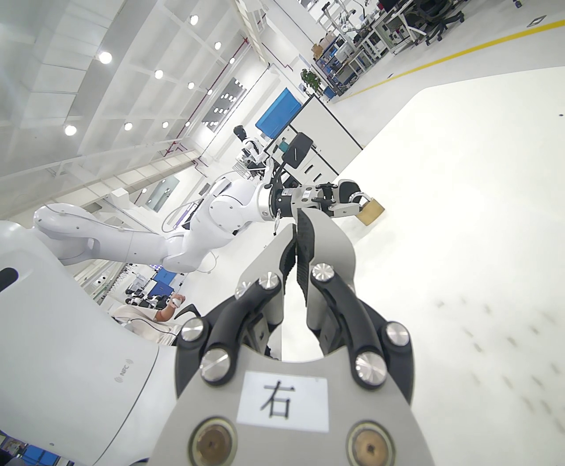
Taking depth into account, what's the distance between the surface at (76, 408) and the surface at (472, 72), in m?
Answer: ~2.92 metres.
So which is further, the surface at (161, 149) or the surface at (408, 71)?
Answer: The surface at (161, 149).
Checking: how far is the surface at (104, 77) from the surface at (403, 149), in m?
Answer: ~4.58 metres.
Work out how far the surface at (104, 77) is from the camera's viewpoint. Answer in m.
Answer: ~3.06 metres.
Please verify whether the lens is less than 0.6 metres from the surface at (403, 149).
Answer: Yes.
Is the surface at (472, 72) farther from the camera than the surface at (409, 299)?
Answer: Yes.
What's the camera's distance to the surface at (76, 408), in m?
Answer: ~0.25 metres.
